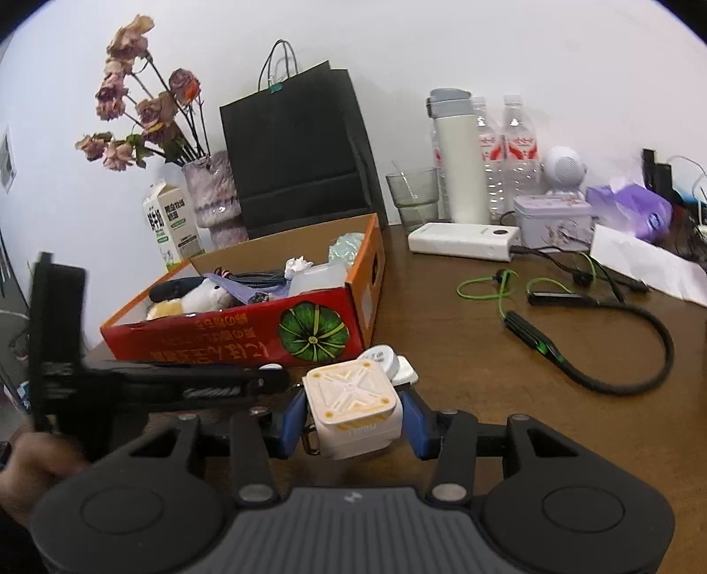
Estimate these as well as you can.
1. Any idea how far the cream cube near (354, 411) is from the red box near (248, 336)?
0.183m
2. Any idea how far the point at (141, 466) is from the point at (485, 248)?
0.403m
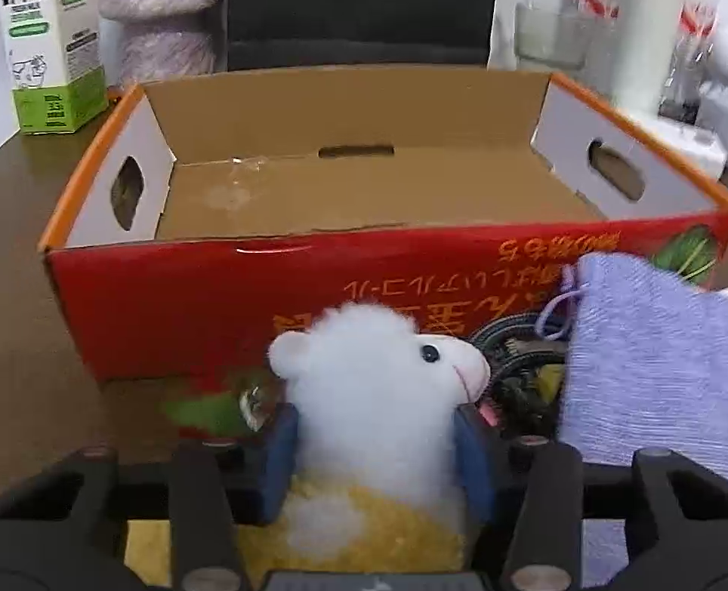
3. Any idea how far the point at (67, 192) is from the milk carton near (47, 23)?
0.300m
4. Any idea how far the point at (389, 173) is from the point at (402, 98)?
0.062m
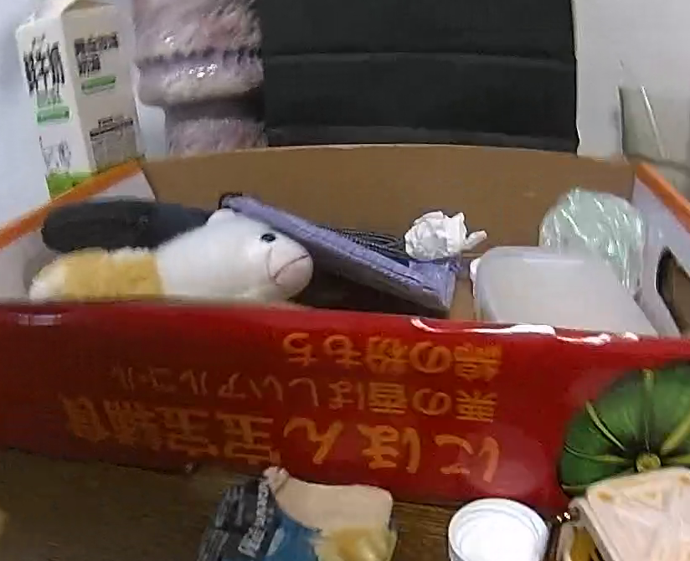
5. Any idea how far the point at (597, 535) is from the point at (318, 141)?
0.431m
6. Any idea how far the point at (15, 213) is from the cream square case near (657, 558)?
0.926m
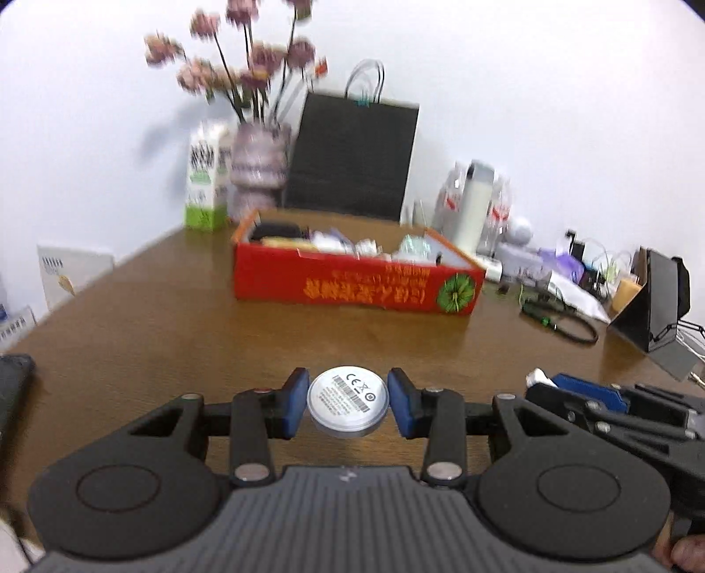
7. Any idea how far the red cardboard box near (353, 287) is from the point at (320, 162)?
0.389m
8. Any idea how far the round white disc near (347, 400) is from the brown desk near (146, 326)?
0.270m
